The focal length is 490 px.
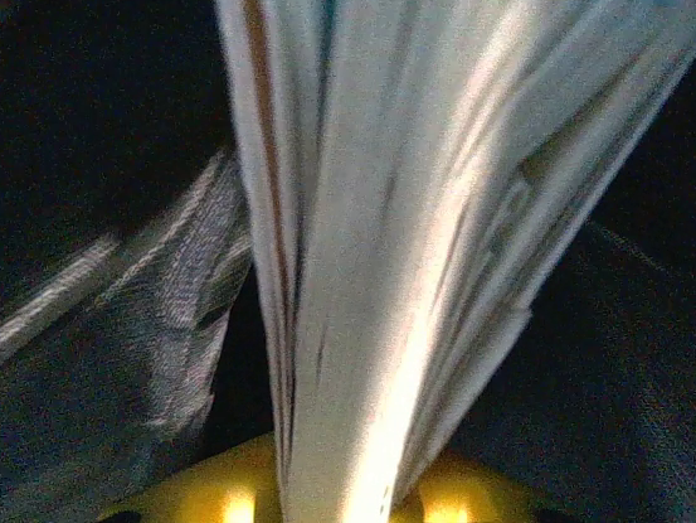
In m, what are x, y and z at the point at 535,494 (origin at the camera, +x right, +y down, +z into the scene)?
(0.026, 0.032, 0.067)

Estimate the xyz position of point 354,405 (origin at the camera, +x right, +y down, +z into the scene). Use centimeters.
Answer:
(0.1, 1.7, 5.8)

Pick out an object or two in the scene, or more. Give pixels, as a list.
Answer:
- book (402,221)

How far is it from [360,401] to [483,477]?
2.7 centimetres

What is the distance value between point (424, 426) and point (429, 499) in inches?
0.56

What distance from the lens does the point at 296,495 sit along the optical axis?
0.06 metres

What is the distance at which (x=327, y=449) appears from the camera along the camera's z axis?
0.196 ft

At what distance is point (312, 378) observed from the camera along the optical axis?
0.06 meters

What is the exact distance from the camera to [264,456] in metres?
0.08

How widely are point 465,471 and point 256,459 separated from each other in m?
0.03

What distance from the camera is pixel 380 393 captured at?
0.06 meters

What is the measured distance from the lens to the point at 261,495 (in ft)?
0.22

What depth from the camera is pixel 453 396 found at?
64 millimetres

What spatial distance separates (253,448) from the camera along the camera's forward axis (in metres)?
0.08
